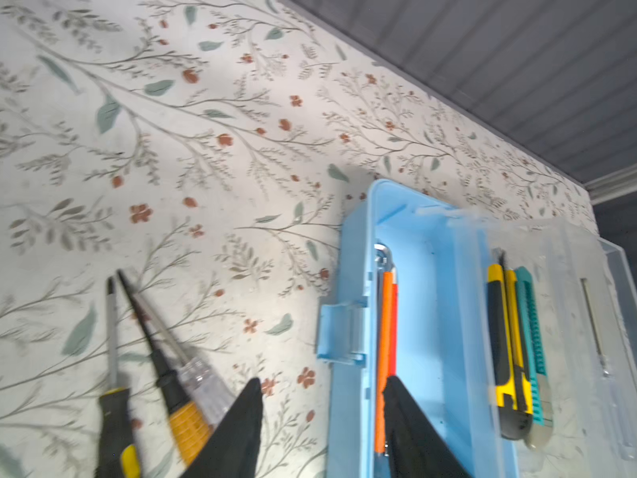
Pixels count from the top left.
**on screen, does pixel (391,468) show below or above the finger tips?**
Pixel (391,468) appears below the finger tips in the shot.

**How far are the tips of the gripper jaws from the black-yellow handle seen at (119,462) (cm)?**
Looks like 16.2 centimetres.

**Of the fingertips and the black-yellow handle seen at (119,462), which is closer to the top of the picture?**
The fingertips are closer to the top edge than the black-yellow handle seen at (119,462).

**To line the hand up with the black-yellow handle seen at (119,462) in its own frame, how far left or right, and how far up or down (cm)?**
It's 12.4 centimetres left and 10.0 centimetres down in the gripper's frame.

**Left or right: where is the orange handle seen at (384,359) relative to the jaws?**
Right, no doubt.

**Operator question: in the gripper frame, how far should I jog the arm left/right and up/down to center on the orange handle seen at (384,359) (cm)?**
To center the orange handle seen at (384,359) on the tool axis, the gripper moves 6.4 centimetres right and 13.2 centimetres down.

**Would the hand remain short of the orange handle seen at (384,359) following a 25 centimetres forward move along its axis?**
no

